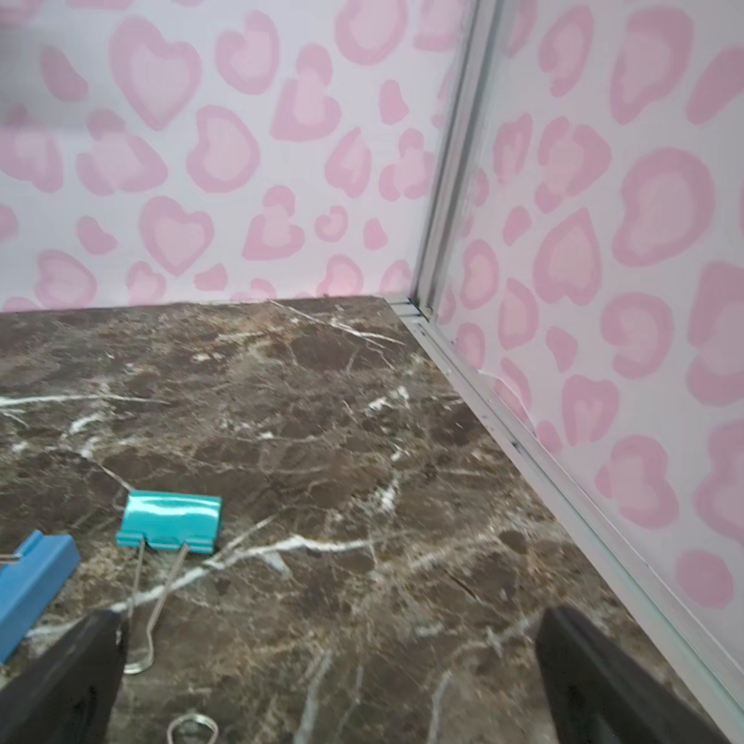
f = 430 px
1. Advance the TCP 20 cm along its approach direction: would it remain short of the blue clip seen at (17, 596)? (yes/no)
no
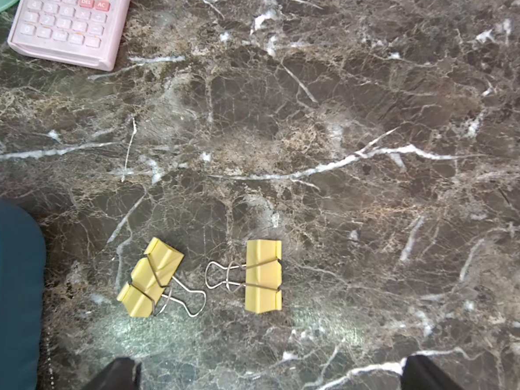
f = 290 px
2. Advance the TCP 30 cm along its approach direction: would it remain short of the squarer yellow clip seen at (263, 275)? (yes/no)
no
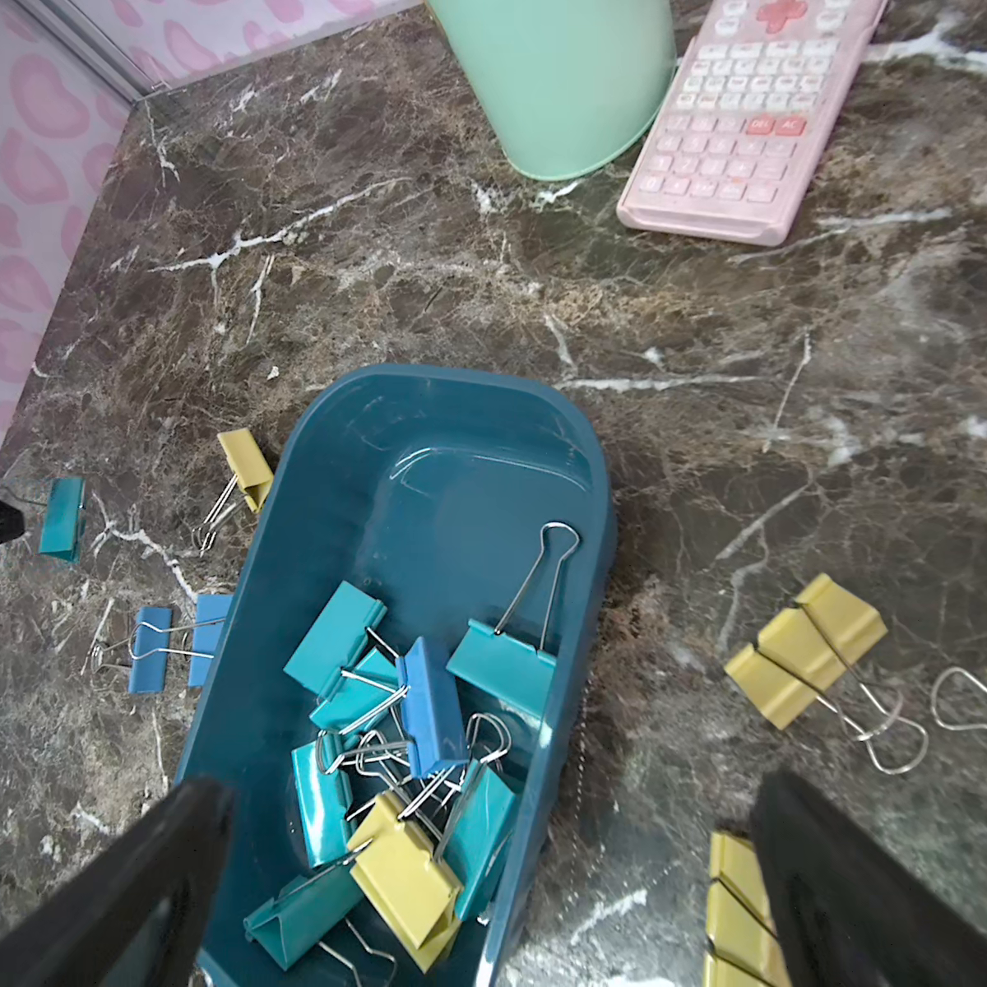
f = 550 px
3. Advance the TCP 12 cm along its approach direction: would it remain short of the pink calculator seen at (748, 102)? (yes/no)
yes
